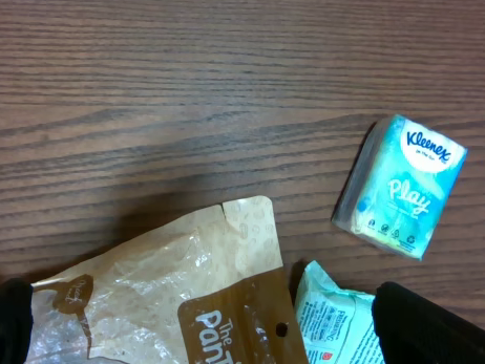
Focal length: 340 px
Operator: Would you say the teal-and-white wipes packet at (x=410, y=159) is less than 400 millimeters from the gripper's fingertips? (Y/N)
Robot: Y
